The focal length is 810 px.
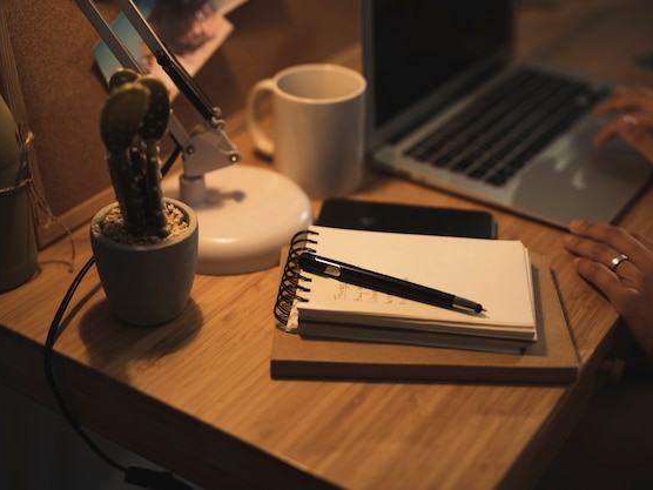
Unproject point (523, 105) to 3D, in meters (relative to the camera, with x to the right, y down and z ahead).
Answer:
(0.30, -0.22, 1.24)

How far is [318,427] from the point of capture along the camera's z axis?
0.69m

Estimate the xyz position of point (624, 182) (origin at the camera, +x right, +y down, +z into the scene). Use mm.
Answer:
(387, -81, 1047)

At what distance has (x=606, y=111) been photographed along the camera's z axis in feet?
3.84

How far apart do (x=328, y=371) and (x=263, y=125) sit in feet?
1.84

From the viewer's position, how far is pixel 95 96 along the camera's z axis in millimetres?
922

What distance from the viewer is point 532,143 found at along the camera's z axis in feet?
3.74

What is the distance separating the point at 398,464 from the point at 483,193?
46 cm

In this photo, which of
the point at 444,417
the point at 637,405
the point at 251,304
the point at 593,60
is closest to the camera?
the point at 444,417

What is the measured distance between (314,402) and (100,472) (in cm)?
62

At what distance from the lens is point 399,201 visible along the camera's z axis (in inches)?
40.5

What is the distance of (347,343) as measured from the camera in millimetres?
746

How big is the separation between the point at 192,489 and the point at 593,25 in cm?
119

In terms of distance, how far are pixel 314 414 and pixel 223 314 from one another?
0.17m

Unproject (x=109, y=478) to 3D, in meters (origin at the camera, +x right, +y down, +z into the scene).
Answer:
(-0.33, 0.36, 1.23)

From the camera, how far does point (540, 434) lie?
69cm

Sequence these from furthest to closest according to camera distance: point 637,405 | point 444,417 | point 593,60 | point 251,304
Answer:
point 593,60 → point 637,405 → point 251,304 → point 444,417

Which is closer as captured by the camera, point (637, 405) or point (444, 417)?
point (444, 417)

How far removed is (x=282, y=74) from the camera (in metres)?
1.04

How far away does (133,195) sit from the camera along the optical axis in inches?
27.6

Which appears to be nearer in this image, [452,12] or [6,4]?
[6,4]

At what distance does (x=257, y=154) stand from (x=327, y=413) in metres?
0.51

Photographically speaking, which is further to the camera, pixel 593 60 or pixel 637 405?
pixel 593 60
